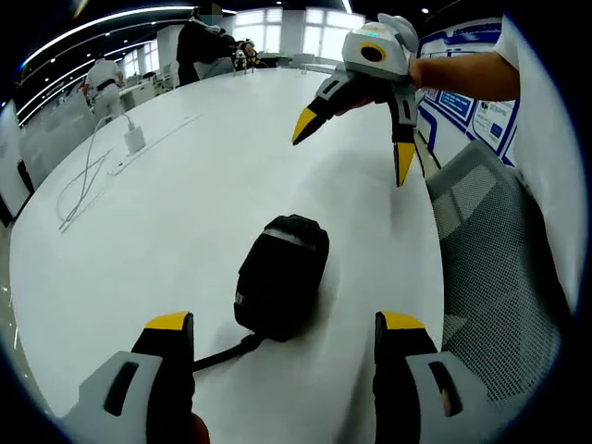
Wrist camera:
Question: What depth does the camera see the spot at pixel column 355, row 343 at?
A) 22.6 centimetres
B) 14.5 centimetres
Answer: B) 14.5 centimetres

Question: From the camera's point of view, which is nearer: the spot at pixel column 255, row 97 or the spot at pixel column 381, row 267?
A) the spot at pixel column 381, row 267
B) the spot at pixel column 255, row 97
Answer: A) the spot at pixel column 381, row 267

Question: How far apart are the spot at pixel column 326, row 75 and the spot at pixel column 269, row 351 in real space, point to point?
A) 174.9 centimetres
B) 274.3 centimetres
Answer: A) 174.9 centimetres

Question: Is the spot at pixel column 326, row 75 more in the foreground than the spot at pixel column 264, row 77?
A) Yes
B) No
Answer: B) No

Question: Find which of the spot at pixel column 269, row 351 and the spot at pixel column 173, row 271 lies farther from the camera.
A) the spot at pixel column 173, row 271
B) the spot at pixel column 269, row 351
Answer: A) the spot at pixel column 173, row 271

Question: what's the real distance the spot at pixel column 381, row 267 to the spot at pixel column 264, row 77
A) 239.1 centimetres
B) 121.1 centimetres
C) 61.3 centimetres
Answer: B) 121.1 centimetres

